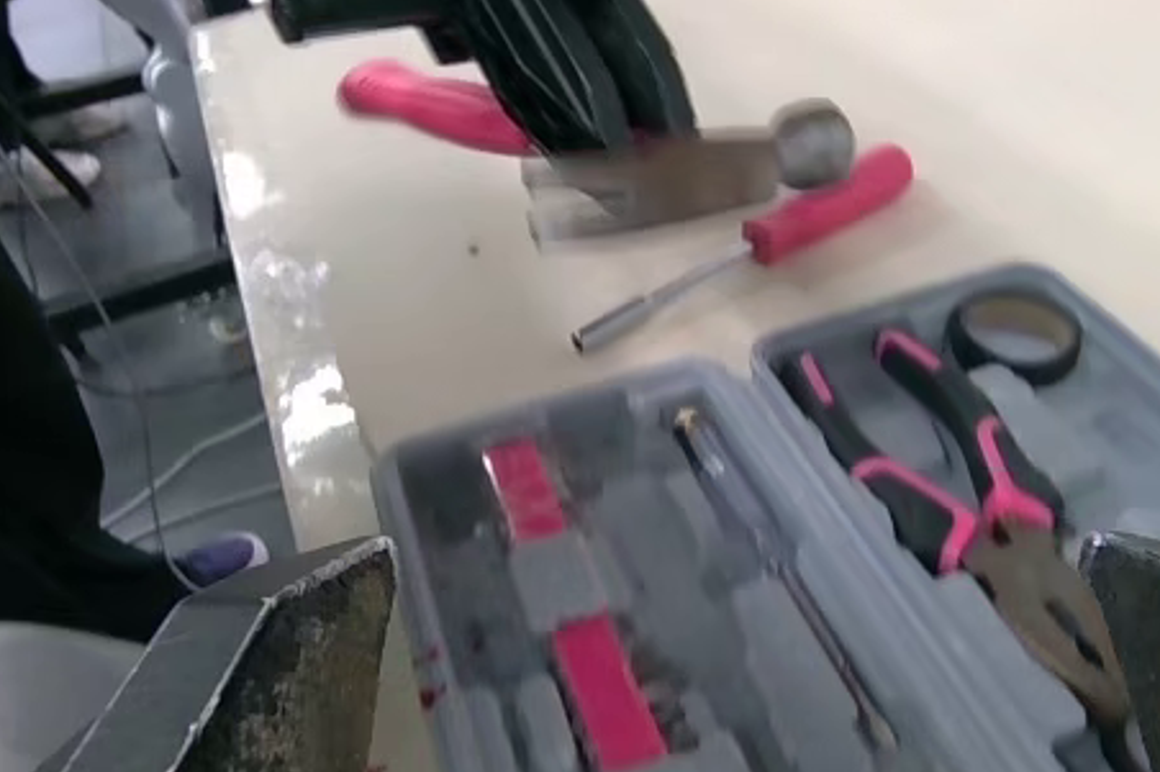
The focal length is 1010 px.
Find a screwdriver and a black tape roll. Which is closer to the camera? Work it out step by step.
Screwdriver: pixel (812, 214), depth ≈ 39.5 cm
Black tape roll: pixel (994, 314), depth ≈ 33.6 cm
Comparison: 33.6 < 39.5
Closer: black tape roll
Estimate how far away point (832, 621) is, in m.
0.259
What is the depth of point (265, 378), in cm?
39.1
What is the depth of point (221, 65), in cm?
60.8
